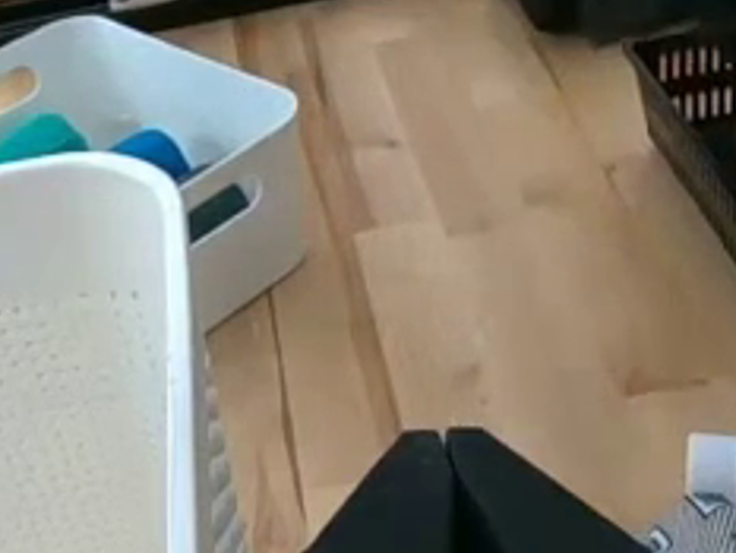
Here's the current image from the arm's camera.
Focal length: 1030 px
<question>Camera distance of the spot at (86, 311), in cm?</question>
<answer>Roughly 18.5 cm.</answer>
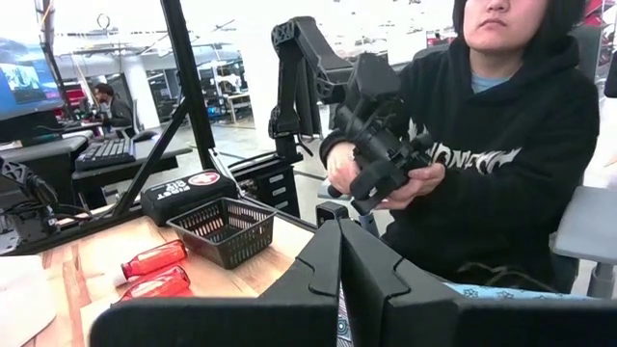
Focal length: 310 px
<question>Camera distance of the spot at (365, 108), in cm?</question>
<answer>Roughly 34.8 cm.</answer>
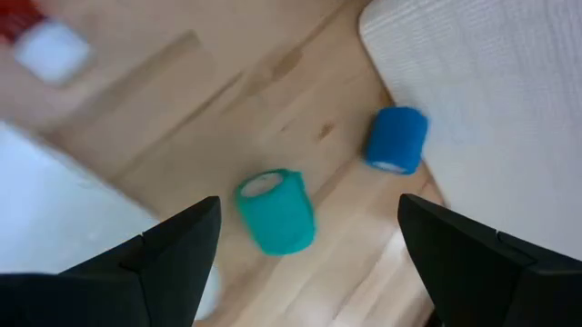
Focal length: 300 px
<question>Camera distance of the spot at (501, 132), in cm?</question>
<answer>Roughly 22.6 cm.</answer>
